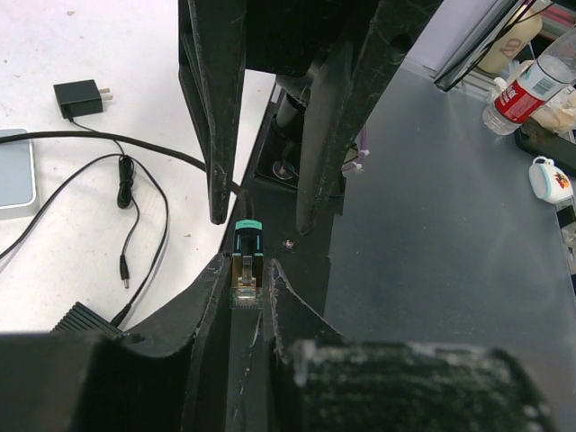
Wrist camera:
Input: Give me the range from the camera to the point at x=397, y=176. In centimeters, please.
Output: ~59.1 centimeters
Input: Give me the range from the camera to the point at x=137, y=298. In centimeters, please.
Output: ~38.7 centimeters
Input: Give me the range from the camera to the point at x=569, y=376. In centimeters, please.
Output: ~51.3 centimeters
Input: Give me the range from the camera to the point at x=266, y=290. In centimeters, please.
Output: ~10.8 centimeters
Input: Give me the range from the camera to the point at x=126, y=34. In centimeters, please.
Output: ~56.2 centimeters
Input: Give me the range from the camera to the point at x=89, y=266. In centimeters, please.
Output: ~38.6 centimeters
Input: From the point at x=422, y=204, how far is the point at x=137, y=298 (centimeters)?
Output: ~41.0 centimeters
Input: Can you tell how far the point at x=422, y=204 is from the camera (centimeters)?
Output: ~57.9 centimeters
